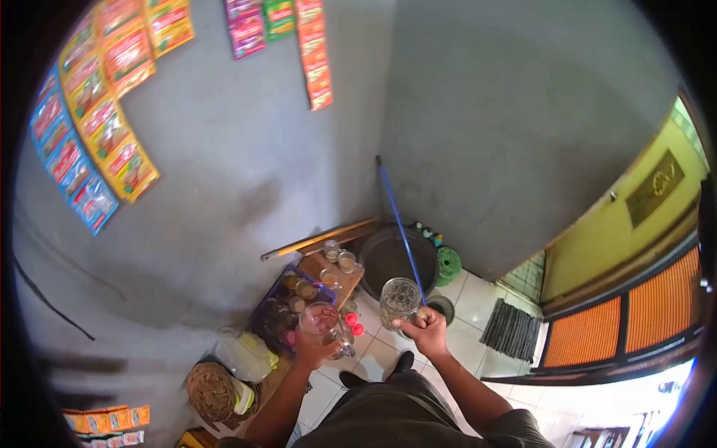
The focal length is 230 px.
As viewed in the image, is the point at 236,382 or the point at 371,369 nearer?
the point at 236,382

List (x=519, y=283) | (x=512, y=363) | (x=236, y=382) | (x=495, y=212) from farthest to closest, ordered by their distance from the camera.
(x=519, y=283) → (x=512, y=363) → (x=495, y=212) → (x=236, y=382)

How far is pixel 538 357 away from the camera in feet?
4.162

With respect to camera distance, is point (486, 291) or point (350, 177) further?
point (486, 291)

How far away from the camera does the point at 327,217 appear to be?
3.835 feet

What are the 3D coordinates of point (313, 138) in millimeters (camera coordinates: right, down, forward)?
(-172, -309, 710)

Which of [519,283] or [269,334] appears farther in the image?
[519,283]

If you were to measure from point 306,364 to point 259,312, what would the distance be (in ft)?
2.275

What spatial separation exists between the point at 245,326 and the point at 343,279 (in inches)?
20.95

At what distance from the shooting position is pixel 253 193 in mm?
600

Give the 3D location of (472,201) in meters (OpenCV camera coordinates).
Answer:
(0.611, -0.166, 1.191)

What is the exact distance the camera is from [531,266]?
1.803 m

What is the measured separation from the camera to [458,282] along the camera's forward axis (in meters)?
1.623

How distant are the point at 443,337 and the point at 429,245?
1.078 m

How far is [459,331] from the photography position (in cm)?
145.8

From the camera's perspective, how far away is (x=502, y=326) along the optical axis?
1.483 metres

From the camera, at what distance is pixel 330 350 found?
378 mm

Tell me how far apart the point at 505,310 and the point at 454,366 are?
157.0cm

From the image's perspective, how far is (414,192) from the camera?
1.392m

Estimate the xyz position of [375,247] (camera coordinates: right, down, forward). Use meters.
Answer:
(0.071, 0.108, 1.555)

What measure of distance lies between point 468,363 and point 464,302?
1.551 feet

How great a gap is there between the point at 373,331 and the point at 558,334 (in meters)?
1.512

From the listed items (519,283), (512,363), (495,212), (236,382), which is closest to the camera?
(236,382)
